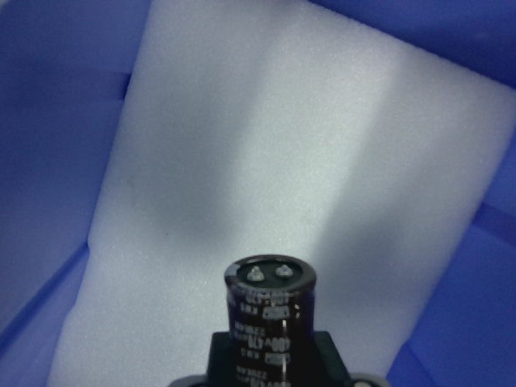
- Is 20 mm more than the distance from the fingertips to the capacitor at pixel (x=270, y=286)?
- Nope
